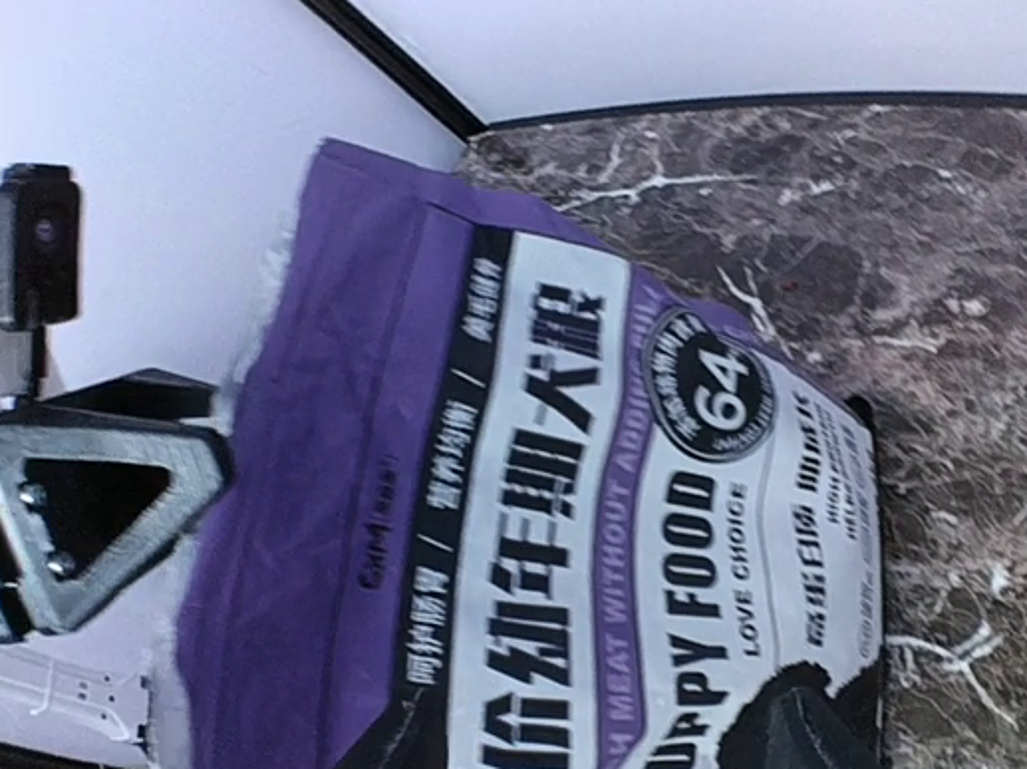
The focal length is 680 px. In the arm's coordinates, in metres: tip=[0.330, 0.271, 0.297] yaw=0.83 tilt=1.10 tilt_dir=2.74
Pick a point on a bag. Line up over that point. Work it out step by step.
Bag: pixel (535, 517)
Where the gripper would land: (910, 725)
Error right in the image ≈ -0.072 m
Error up in the image ≈ 0.070 m
Image right, in the arm's axes = (cos(yaw), sin(yaw)) = (cos(0.83), sin(0.83)) = (0.675, 0.738)
Image up, in the arm's axes = (-sin(yaw), cos(yaw)) = (-0.738, 0.675)
Move = error right × image right + error up × image up = -0.072 × (0.675, 0.738) + 0.070 × (-0.738, 0.675) = (-0.100, -0.006) m
New position = tip + move = (0.330, 0.271) + (-0.100, -0.006) = (0.230, 0.265) m
Distance to move = √((-0.100)² + (-0.006)²) = 0.100 m
Lined up already (within 0.02 m)? 0.100 ≥ 0.02, so no
